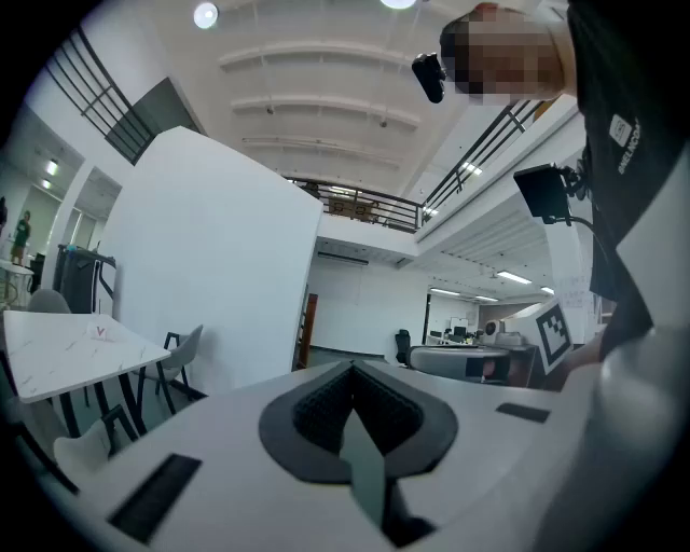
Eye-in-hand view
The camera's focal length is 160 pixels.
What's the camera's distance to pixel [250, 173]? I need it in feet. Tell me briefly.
Looks like 4.6 feet.

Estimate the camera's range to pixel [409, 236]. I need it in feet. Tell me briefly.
Approximately 9.9 feet.

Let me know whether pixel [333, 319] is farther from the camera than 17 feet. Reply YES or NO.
NO.

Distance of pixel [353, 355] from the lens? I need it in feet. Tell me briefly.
12.7 feet from the camera.

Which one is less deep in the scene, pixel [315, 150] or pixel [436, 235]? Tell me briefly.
Pretty sure it's pixel [436, 235].

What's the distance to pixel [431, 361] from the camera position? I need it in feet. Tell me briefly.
Close to 0.5 feet.

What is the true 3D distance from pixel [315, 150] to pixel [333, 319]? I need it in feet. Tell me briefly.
Somewhere around 17.6 feet.

